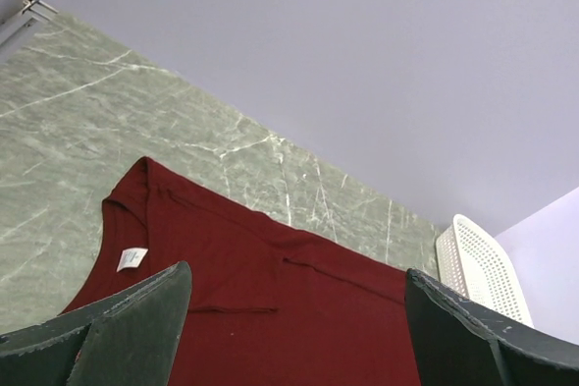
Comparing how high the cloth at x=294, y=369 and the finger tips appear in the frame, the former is lower.
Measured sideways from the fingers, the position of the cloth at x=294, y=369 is 19mm left.
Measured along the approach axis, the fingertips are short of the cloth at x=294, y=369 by 106mm.
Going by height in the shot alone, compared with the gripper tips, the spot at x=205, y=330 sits lower.
